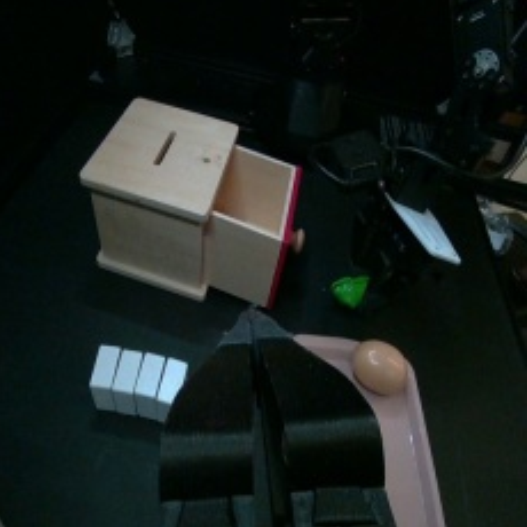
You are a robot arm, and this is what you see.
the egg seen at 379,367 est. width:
5.0 cm.
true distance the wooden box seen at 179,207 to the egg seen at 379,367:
23.3 cm.
